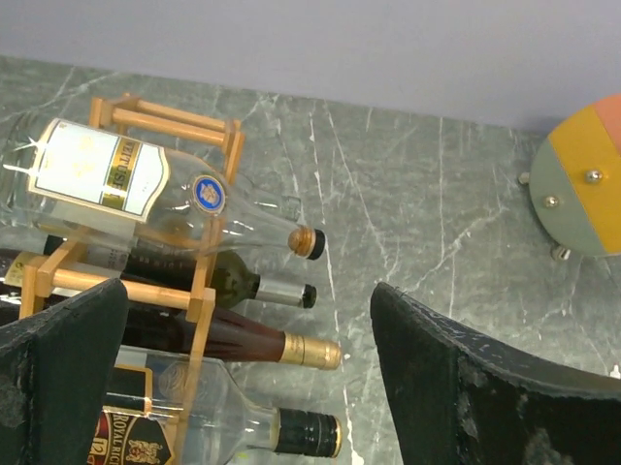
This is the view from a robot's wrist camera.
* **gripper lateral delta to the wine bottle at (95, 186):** left: 0.109 metres
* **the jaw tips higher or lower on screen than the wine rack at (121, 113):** lower
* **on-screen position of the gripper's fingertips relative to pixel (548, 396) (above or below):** above
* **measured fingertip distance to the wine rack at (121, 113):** 0.262 metres
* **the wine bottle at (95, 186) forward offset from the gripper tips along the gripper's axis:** 0.121 metres
